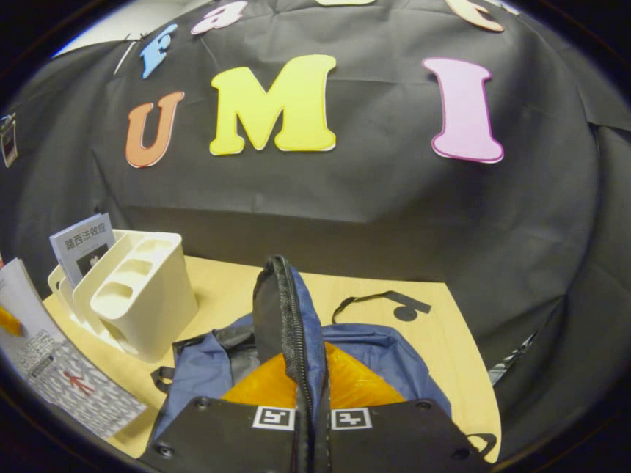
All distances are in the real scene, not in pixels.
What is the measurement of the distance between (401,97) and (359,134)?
0.482ft

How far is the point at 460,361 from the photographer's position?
1.050 feet

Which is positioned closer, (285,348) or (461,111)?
(285,348)

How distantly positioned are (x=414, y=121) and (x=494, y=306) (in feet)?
1.925

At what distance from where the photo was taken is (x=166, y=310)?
0.353 m

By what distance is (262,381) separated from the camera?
89mm

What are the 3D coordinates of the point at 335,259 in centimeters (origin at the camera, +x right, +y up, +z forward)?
(5.3, -7.0, 61.3)

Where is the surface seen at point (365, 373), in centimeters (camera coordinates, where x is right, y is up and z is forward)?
(2.5, -7.8, 9.7)

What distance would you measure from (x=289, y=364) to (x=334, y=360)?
1.07 inches

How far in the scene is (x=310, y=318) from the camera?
0.420ft

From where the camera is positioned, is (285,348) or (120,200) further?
(120,200)

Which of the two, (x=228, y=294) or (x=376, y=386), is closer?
(x=376, y=386)

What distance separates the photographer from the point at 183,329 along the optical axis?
39.8cm

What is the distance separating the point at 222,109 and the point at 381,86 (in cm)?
42.8

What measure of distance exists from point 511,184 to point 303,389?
58.9cm

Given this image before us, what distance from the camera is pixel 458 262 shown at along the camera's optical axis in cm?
52.7

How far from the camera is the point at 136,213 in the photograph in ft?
2.373

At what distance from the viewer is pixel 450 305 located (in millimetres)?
498

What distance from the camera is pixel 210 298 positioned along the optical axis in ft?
1.703

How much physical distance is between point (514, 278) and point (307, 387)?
0.646m

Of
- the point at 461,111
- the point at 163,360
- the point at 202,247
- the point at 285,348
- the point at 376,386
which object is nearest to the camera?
the point at 376,386

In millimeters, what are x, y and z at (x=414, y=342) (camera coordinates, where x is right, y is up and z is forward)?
(197, -235, 390)

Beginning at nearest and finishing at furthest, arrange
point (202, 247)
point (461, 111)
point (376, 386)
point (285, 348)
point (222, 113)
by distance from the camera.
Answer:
1. point (376, 386)
2. point (285, 348)
3. point (461, 111)
4. point (222, 113)
5. point (202, 247)
